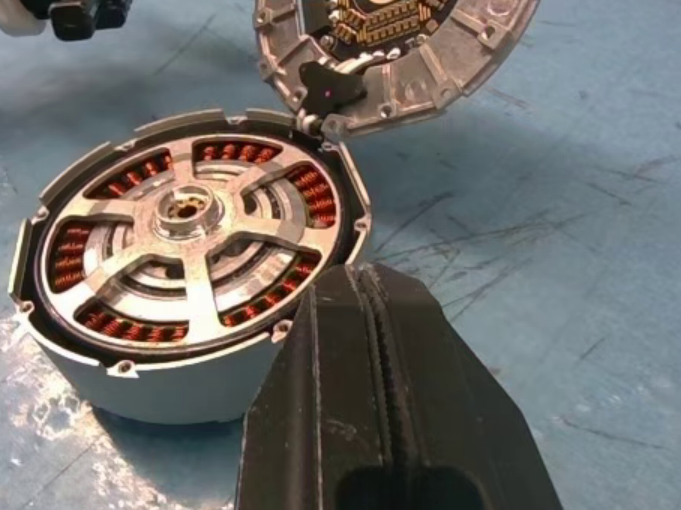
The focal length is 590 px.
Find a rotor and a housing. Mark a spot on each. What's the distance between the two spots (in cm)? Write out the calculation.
Rotor: at (188, 215), depth: about 16.0 cm
Housing: at (185, 252), depth: about 14.8 cm
Offset in the image plane: about 1.0 cm
Depth offset = 16.0 - 14.8 = 1.2 cm
Straight-line distance = sqrt(offset in the image plane^2 + depth offset^2) = sqrt(1.0^2 + 1.2^2) = 1.6 cm
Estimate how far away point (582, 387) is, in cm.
14.1
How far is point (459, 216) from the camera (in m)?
0.186
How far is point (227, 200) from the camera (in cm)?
16.1
